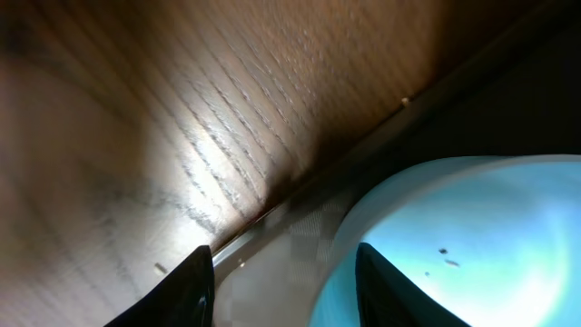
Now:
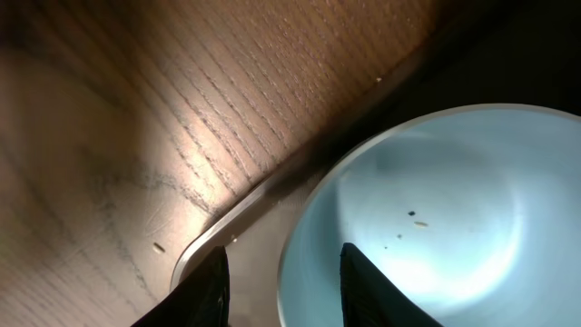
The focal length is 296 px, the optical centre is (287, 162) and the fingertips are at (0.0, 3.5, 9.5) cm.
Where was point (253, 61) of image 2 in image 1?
[269, 76]
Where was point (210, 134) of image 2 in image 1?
[219, 152]
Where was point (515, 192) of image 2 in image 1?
[556, 231]
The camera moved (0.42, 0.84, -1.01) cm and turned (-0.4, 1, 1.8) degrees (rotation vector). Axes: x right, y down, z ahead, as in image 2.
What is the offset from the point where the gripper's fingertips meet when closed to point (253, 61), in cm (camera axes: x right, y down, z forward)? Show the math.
Match in image 1: (269, 76)
Lens distortion: small
Without the rotation = (269, 76) rotated by (0.4, -1, -1.8) degrees = (261, 74)
Parallax in y = 74 − 61 = 13 px
Pixels from centre = 74 − 162 = -88 px
Depth = (focal length × move down − pixels from centre × move ahead) ÷ parallax = (296 × 0.84 − (-88) × (-1.01)) ÷ 13 = (248.64 − 88.88) ÷ 13 = 159.76 ÷ 13 = 12.3 cm
Right of the camera = (x − centre x) × depth ÷ focal length = (253 − 287) × 12.3 ÷ 296 = -1.4 cm
Down from the camera = (y − centre y) × depth ÷ focal length = (61 − 162) × 12.3 ÷ 296 = -4.2 cm
From the fingertips = (right, down, depth) − fingertips = (-1.4, -4.2, 12.3) − (0.0, 3.5, 9.5) = (-1.4, -7.7, 2.8) cm
If I closed now, would that point be between the fingertips? no
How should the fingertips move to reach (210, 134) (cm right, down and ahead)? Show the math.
Match in image 1: (219, 152)
Lens distortion: small
Without the rotation = (219, 152) rotated by (0.4, -1, -1.8) degrees = (213, 152)
Parallax in y = 152 − 134 = 18 px
Pixels from centre = 152 − 162 = -10 px
Depth = (focal length × move down − pixels from centre × move ahead) ÷ parallax = (296 × 0.84 − (-10) × (-1.01)) ÷ 18 = (248.64 − 10.1) ÷ 18 = 238.54 ÷ 18 = 13.3 cm
Right of the camera = (x − centre x) × depth ÷ focal length = (210 − 287) × 13.3 ÷ 296 = -3.5 cm
Down from the camera = (y − centre y) × depth ÷ focal length = (134 − 162) × 13.3 ÷ 296 = -1.3 cm
From the fingertips = (right, down, depth) − fingertips = (-3.5, -1.3, 13.3) − (0.0, 3.5, 9.5) = (-3.5, -4.8, 3.8) cm
If I closed now, would that point be between the fingertips? no
